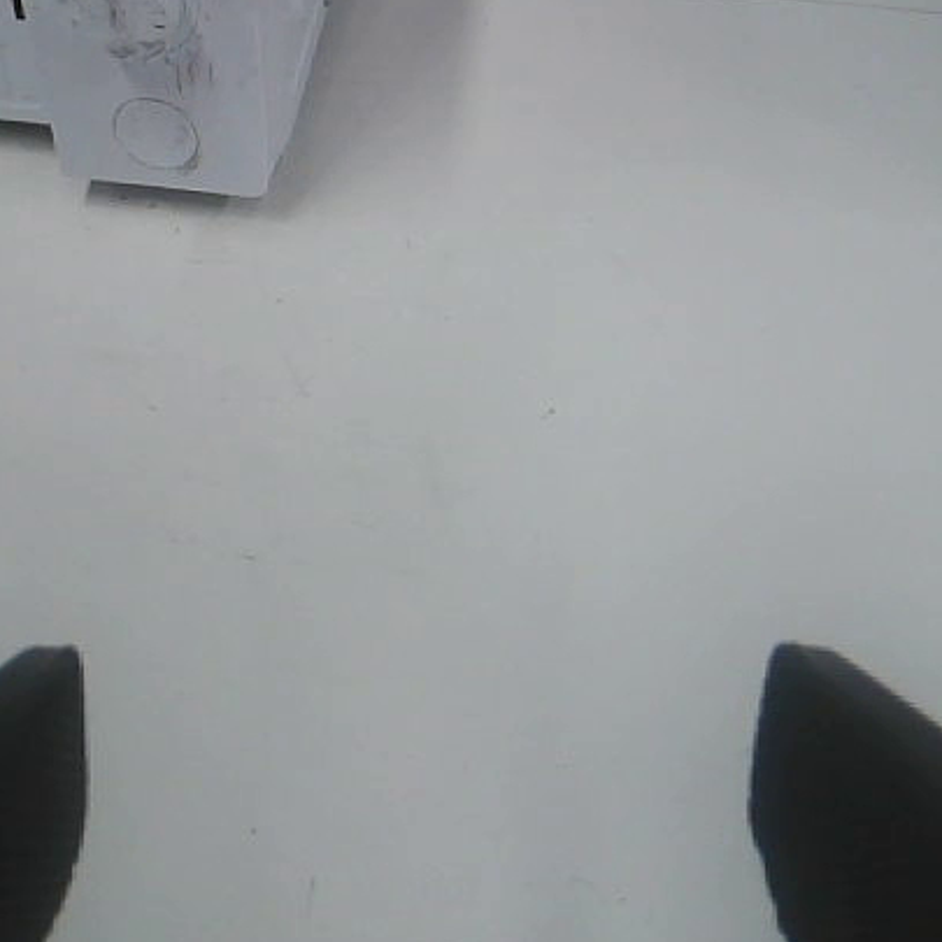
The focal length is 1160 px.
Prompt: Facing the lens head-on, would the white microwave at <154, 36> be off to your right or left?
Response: right

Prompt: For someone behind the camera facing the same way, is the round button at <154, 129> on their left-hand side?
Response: yes

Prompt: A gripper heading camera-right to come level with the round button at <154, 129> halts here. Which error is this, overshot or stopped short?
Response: overshot

